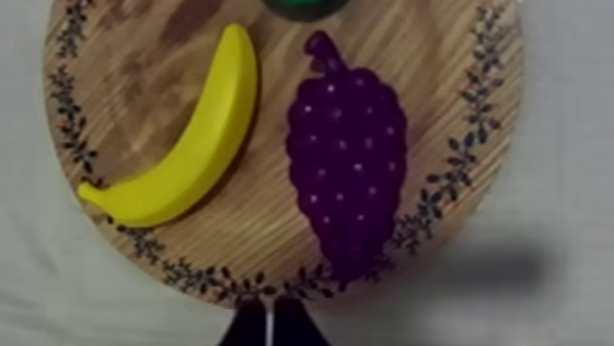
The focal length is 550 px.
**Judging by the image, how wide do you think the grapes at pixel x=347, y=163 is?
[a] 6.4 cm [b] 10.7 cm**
[a]

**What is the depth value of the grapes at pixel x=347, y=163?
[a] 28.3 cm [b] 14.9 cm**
[a]

